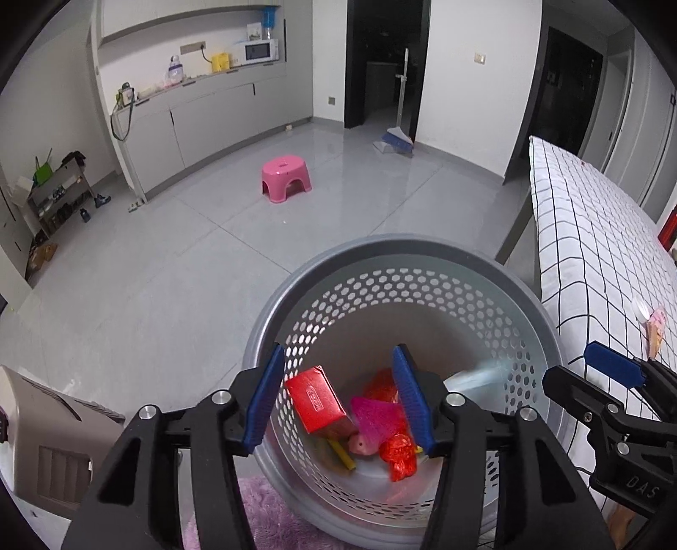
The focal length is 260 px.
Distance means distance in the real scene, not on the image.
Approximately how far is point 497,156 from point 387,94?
180.4cm

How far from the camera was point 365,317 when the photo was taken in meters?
0.30

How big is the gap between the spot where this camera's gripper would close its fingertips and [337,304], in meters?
0.14

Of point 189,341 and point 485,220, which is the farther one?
point 485,220

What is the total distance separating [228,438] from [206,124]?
2388 mm

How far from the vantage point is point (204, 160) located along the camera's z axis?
1878 millimetres

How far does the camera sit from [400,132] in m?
1.89

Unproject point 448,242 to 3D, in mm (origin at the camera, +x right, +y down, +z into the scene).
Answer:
(108, -41, 240)

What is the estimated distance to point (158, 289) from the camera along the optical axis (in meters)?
1.08

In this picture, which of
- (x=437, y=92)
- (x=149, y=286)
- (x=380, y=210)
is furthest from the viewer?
(x=437, y=92)

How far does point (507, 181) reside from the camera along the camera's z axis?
6.309 ft

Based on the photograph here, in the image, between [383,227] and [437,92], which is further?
[437,92]

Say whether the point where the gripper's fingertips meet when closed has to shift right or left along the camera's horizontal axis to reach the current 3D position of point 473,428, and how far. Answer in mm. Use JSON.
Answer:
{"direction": "right", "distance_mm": 39}

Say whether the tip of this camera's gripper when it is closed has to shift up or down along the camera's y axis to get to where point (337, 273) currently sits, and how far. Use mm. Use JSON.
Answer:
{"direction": "up", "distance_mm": 43}

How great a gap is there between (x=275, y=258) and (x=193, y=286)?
16.89 inches

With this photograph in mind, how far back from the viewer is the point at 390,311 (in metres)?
0.31

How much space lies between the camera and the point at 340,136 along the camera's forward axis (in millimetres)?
2310

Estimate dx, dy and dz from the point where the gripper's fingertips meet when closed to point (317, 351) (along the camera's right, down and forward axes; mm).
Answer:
(-23, 40, 148)

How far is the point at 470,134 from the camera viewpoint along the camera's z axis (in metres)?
1.79

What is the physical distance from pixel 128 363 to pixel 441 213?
189.7cm

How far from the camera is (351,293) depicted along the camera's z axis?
0.893 feet

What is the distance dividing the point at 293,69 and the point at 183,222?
1.96 metres

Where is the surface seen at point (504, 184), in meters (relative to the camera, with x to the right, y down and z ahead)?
(1.509, -0.900, 1.885)

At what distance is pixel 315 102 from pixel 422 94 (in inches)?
51.01

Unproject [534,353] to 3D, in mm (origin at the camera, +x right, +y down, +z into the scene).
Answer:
(183, 66, 187)

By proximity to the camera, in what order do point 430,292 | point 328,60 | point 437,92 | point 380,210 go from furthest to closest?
point 328,60, point 437,92, point 380,210, point 430,292

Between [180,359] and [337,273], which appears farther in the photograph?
[180,359]
